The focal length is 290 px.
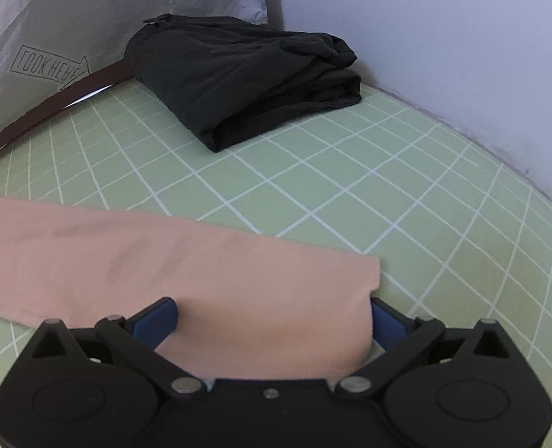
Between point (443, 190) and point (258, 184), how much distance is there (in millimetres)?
164

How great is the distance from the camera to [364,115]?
12.05 inches

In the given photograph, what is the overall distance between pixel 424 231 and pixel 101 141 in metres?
0.339

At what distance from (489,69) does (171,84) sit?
36.3 centimetres

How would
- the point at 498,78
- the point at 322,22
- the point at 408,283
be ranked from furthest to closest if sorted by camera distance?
the point at 322,22 > the point at 498,78 > the point at 408,283

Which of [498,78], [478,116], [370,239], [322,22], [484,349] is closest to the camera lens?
[484,349]

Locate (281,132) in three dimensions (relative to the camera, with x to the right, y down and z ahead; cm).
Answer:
(0.5, -9.0, 27.4)

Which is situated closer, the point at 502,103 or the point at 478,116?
the point at 502,103

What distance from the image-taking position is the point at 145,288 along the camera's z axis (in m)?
0.161

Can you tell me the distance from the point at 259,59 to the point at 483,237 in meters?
0.261

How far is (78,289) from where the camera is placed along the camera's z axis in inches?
6.15

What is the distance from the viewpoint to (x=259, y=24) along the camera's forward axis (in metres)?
0.407

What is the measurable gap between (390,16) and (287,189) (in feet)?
0.972

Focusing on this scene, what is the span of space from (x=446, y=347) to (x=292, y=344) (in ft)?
0.273

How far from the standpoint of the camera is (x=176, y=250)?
18.0 centimetres

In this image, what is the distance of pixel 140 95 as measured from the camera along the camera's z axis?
35.6 cm

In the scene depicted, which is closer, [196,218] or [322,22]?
[196,218]

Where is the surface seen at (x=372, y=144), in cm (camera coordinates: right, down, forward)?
(9.6, -8.0, 26.6)

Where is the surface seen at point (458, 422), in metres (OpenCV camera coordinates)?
(0.036, 0.038, 0.037)

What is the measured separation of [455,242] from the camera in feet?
0.609

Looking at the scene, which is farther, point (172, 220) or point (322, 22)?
point (322, 22)

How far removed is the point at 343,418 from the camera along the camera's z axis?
4.5cm

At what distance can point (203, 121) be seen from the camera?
0.233m
